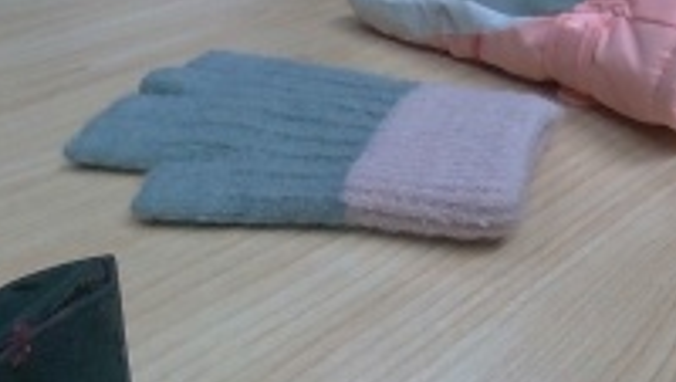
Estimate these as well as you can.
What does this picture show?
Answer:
It shows a knitted blue-grey and pink glove lying on a wooden surface, with part of a pink and pale blue fabric item behind it and a dark object in the lower left corner.
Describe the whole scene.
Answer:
A ribbed, fuzzy knitted item with blue-grey finger sections and a pale pink cuff lies flat on a light wood-grain surface. Behind it at the upper right is part of a puffy pink and pale blue fabric item. A dark object with a small reddish mark pokes in at the lower left corner.
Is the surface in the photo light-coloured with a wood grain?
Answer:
Yes, it is.
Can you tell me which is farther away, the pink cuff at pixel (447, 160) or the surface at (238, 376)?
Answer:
the pink cuff at pixel (447, 160)
